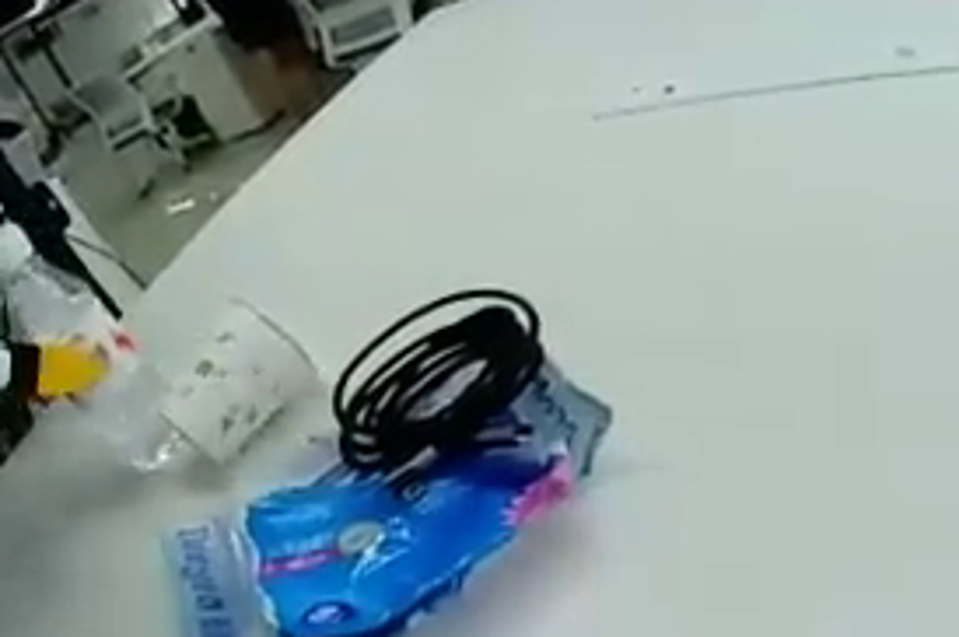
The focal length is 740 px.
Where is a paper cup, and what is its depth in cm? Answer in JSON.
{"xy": [250, 372], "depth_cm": 38.2}
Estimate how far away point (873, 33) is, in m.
0.491
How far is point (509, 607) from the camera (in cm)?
26.7
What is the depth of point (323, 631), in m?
0.240
